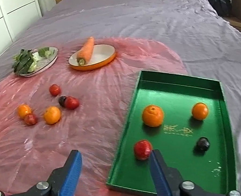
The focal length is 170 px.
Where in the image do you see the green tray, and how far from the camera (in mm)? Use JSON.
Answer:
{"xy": [225, 118], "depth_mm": 317}

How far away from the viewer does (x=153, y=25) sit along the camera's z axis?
2.577ft

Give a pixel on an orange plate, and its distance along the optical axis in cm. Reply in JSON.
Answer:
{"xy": [105, 62], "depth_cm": 52.9}

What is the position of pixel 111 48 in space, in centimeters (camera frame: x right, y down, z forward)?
(-3.1, -18.2, 59.5)

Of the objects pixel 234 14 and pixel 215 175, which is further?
pixel 234 14

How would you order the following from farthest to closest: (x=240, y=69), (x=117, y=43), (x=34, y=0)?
(x=34, y=0) > (x=117, y=43) > (x=240, y=69)

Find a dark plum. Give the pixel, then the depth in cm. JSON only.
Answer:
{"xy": [202, 143], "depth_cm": 27.4}

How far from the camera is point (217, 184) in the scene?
0.231 meters

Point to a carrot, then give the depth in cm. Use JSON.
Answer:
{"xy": [85, 51], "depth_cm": 54.8}

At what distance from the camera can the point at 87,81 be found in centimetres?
47.0

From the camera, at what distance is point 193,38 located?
65.4cm

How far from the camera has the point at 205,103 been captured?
372 mm

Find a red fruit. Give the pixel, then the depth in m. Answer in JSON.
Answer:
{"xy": [142, 149], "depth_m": 0.273}

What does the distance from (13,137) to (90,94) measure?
0.765 ft

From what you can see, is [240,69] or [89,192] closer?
[89,192]

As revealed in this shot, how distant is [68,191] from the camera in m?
0.078

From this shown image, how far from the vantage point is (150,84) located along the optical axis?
43.3 centimetres

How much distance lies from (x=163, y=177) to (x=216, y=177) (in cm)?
24.1

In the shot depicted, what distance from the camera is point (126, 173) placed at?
0.887ft

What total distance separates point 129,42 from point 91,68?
0.173 m

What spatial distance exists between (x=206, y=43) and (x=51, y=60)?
2.140 ft

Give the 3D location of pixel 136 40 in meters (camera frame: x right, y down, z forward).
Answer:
(0.057, -0.203, 0.565)
